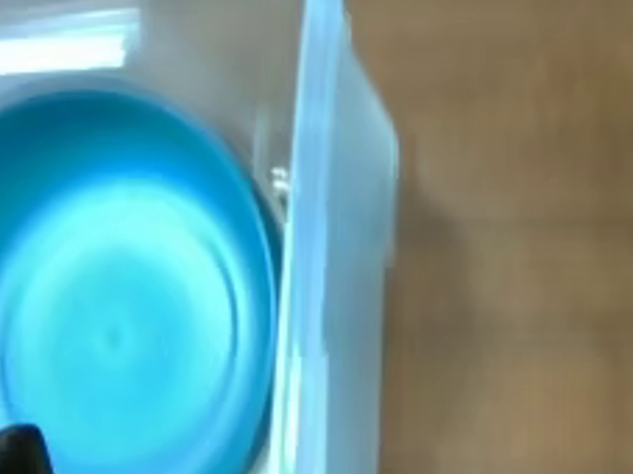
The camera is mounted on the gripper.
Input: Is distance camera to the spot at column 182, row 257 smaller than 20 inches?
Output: Yes.
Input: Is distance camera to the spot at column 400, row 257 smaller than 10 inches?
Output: No.
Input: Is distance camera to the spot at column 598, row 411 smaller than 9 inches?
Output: No.
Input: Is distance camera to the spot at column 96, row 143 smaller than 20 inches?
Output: Yes.
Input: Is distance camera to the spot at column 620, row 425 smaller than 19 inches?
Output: Yes.
